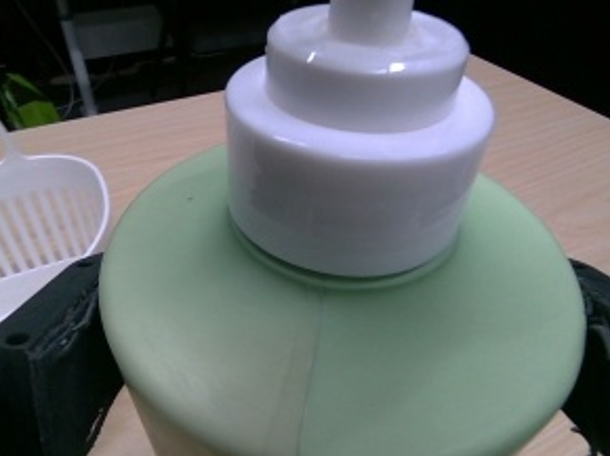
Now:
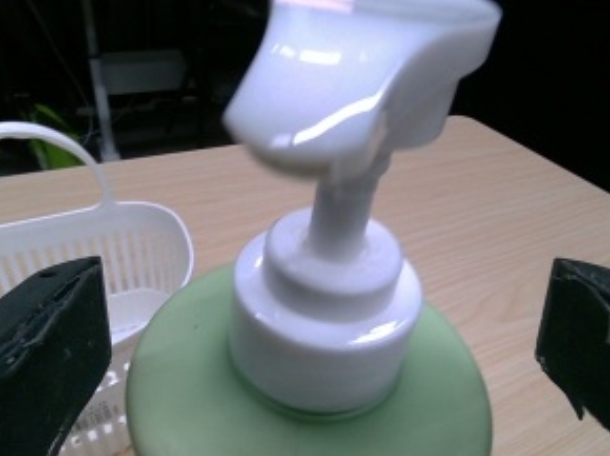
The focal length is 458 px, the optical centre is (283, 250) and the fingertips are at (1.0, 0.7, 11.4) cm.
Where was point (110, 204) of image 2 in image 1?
[18, 160]
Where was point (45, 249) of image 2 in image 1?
out of view
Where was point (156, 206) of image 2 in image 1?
[75, 160]
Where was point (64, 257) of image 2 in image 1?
out of view
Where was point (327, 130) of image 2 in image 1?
out of view
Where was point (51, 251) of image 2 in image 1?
out of view
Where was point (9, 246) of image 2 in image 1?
out of view
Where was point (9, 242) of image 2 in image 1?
out of view
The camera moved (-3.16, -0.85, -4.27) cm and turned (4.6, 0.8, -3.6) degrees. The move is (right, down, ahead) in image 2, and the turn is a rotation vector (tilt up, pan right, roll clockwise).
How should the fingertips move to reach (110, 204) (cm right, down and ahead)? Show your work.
Same point in image 1: (18, 160)
Lens distortion: small
Corrected for the turn = (18, 160) rotated by (-4.6, -0.8, 3.6) degrees = (18, 181)
Shift in x = 18 - 110 = -92 px
Pixels from centre = 18 - 283 = -265 px
Depth = (focal length · move right - pixels from centre · move ahead) / shift = (458 · (-3.16) - (-265) · (-4.27)) / (-92) = (-1447.28 - 1131.55) / (-92) = -2578.83 / (-92) = 28.0 cm
Right of the camera = (x - centre x) · depth / focal length = (110 - 283) · 28.0 / 458 = -10.6 cm
Down from the camera = (y - centre y) · depth / focal length = (204 - 250) · 28.0 / 458 = -2.8 cm
Offset = (right, down, depth) - fingertips = (-10.6, -2.8, 28.0) - (1.0, 0.7, 11.4) = (-11.6, -3.5, 16.6) cm
If I closed now, would that point be between the fingertips? no
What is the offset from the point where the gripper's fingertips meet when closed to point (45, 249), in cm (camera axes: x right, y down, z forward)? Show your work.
Same point in image 1: out of view, so can't triangulate
Estimated depth ≈ 27.5 cm
Right of the camera = (x - centre x) · depth / focal length = (45 - 283) · 27.5 / 458 = -14.3 cm
Down from the camera = (y - centre y) · depth / focal length = (249 - 250) · 27.5 / 458 = -0.1 cm
Offset = (right, down, depth) - fingertips = (-14.3, -0.1, 27.5) - (1.0, 0.7, 11.4) = (-15.3, -0.8, 16.1) cm
If I closed now, would that point be between the fingertips? no
